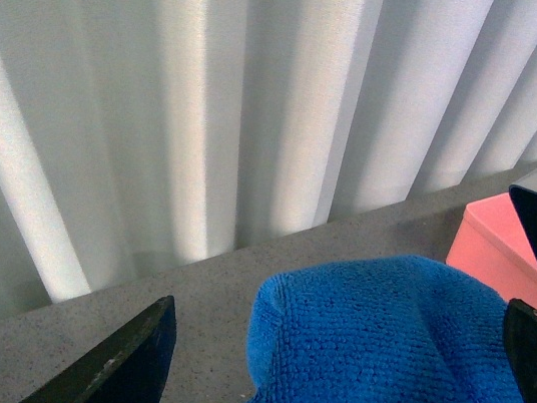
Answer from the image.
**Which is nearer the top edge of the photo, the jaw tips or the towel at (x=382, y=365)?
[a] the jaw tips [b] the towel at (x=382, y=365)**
[a]

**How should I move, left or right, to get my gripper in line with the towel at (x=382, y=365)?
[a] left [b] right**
[b]

